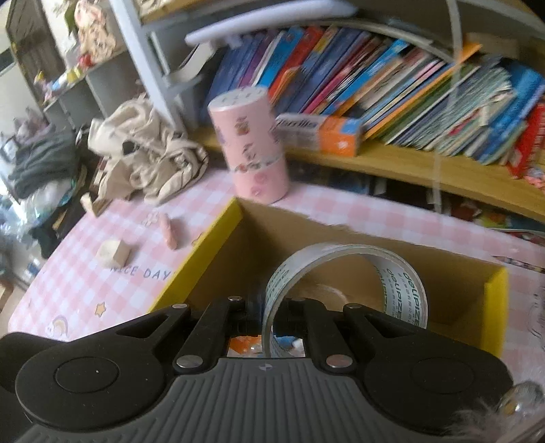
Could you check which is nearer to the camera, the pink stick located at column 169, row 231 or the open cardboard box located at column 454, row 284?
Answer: The closer one is the open cardboard box.
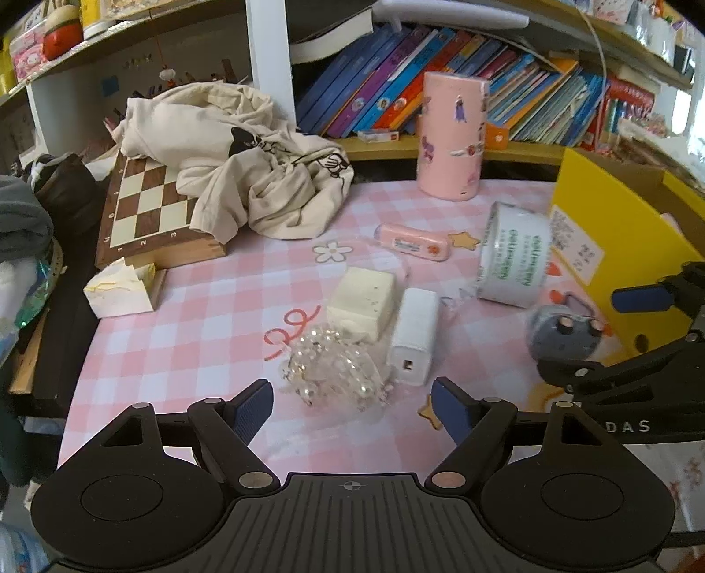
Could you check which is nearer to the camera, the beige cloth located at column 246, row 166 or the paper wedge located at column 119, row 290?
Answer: The closer one is the paper wedge.
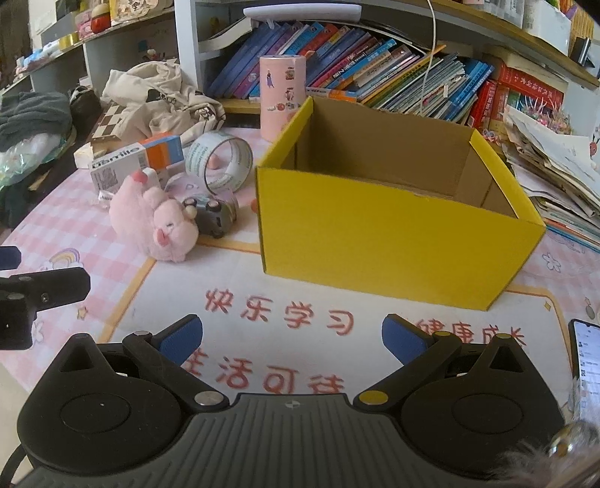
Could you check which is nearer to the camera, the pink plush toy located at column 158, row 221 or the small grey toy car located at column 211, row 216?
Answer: The closer one is the pink plush toy.
